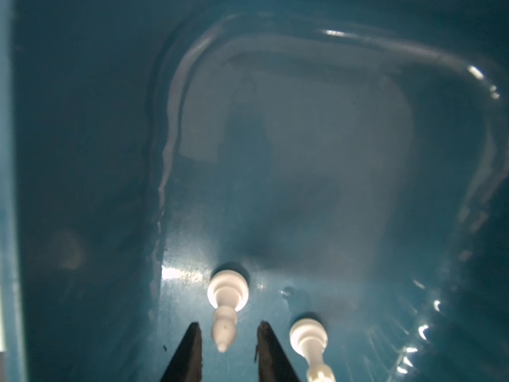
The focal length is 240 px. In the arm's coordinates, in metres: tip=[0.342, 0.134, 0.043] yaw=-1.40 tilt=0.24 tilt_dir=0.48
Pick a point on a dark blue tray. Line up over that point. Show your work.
Dark blue tray: pixel (264, 144)
Where the gripper would land: (224, 336)
Error right in the image ≈ 0.015 m
Error up in the image ≈ 0.068 m
Image right, in the arm's axes = (cos(yaw), sin(yaw)) = (cos(-1.40), sin(-1.40)) = (0.170, -0.985)
Image up, in the arm's axes = (-sin(yaw), cos(yaw)) = (0.985, 0.170)
Move = error right · image right + error up · image up = 0.015 · (0.170, -0.985) + 0.068 · (0.985, 0.170) = (0.070, -0.003) m
Goal = tip + move = (0.342, 0.134) + (0.070, -0.003) = (0.412, 0.131) m
Distance to move = √(0.070² + (-0.003)²) = 0.070 m
Lined up before moving (within 0.02 m)? 0.070 ≥ 0.02, so no
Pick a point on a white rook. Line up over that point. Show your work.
White rook: pixel (313, 349)
Where the gripper would land: (224, 336)
Error right in the image ≈ 0.040 m
Error up in the image ≈ -0.018 m
Image right, in the arm's axes = (cos(yaw), sin(yaw)) = (cos(-1.40), sin(-1.40)) = (0.170, -0.985)
Image up, in the arm's axes = (-sin(yaw), cos(yaw)) = (0.985, 0.170)
Move = error right · image right + error up · image up = 0.040 · (0.170, -0.985) + (-0.018) · (0.985, 0.170) = (-0.011, -0.042) m
Goal = tip + move = (0.342, 0.134) + (-0.011, -0.042) = (0.331, 0.092) m
Distance to move = √((-0.011)² + (-0.042)²) = 0.043 m
Lined up before moving (within 0.02 m)? 0.043 ≥ 0.02, so no
